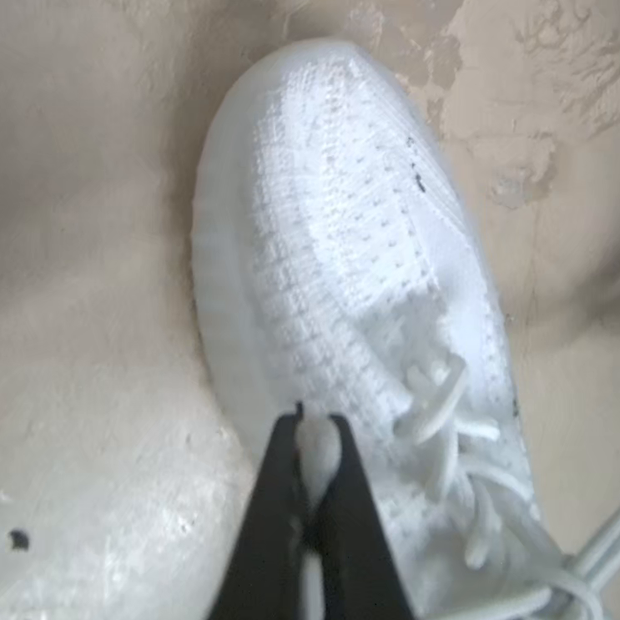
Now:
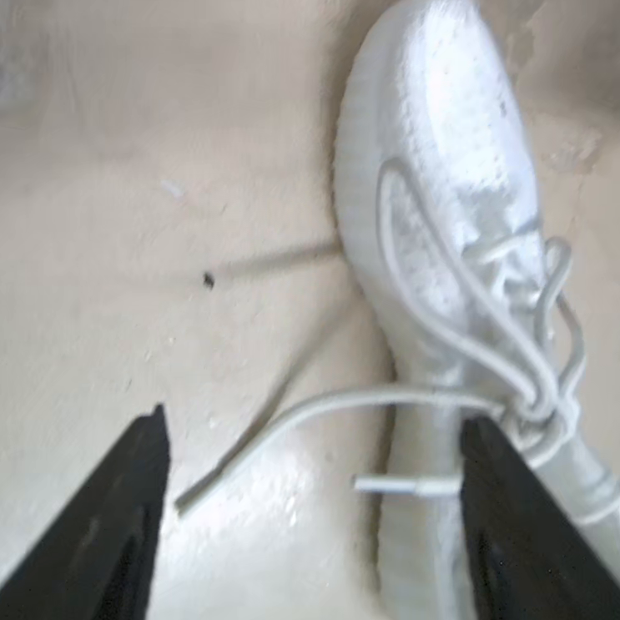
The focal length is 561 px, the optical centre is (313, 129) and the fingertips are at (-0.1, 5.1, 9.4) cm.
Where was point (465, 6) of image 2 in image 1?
[341, 62]
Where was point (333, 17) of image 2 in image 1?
[166, 91]
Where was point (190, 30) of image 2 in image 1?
out of view
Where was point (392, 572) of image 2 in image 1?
out of view
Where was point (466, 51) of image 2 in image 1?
[355, 121]
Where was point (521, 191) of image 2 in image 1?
[460, 285]
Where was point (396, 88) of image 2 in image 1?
[256, 221]
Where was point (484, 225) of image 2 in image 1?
[414, 358]
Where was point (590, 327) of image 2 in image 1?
[562, 384]
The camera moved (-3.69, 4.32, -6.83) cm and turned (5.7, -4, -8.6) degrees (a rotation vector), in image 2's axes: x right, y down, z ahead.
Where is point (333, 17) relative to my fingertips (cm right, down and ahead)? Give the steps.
In image 1: (166, 91)
Lens distortion: small
Without the rotation = (166, 91) rotated by (-5.7, 4, 8.6) degrees = (211, 129)
Disparity in x = 211 - 333 = -122 px
Pixels from centre = 211 - 313 = -102 px
Depth = (focal length · move right - pixels from centre · move ahead) / disparity = (561 · (-3.69) - (-102) · (-6.83)) / (-122) = (-2070.09 - 696.66) / (-122) = -2766.75 / (-122) = 22.7 cm
Right of the camera ≈ 0.8 cm
Down from the camera ≈ -4.2 cm
From the fingertips = (right, down, depth) - fingertips = (0.8, -4.2, 22.7) - (-0.1, 5.1, 9.4) = (0.9, -9.3, 13.3) cm
Is that point where the fingertips would close? no
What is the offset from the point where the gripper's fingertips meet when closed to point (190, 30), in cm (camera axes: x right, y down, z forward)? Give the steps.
In image 1: out of view, so can't triangulate
Estimated depth ≈ 19.8 cm
Right of the camera ≈ -4.3 cm
Down from the camera ≈ -3.3 cm
From the fingertips = (right, down, depth) - fingertips = (-4.3, -3.3, 19.8) - (-0.1, 5.1, 9.4) = (-4.2, -8.4, 10.4) cm
Is that point where the fingertips would close? no
